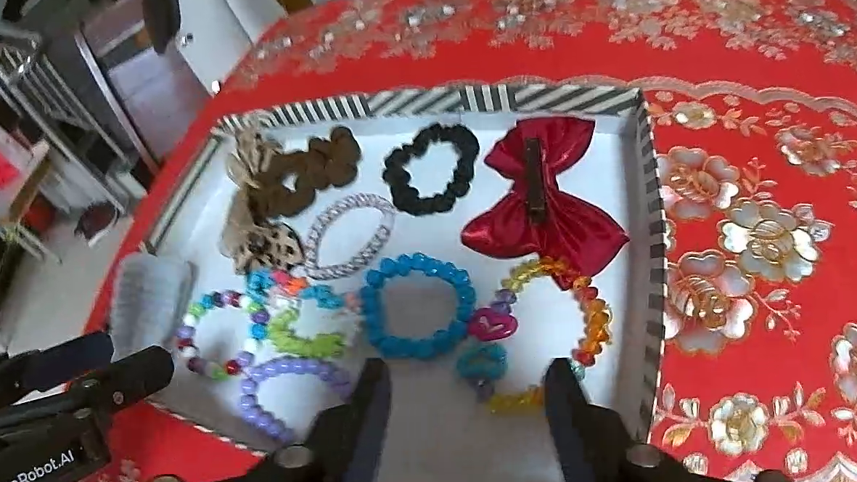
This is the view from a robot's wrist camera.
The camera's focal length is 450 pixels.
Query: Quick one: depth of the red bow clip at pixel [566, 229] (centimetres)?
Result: The camera is 22.0 cm from the red bow clip at pixel [566, 229].
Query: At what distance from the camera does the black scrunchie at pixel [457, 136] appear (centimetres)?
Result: Maybe 27.1 cm.
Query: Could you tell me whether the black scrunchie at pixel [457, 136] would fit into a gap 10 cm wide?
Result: Yep
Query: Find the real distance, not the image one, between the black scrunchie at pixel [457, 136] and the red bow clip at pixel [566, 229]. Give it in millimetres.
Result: Straight line: 96 mm.
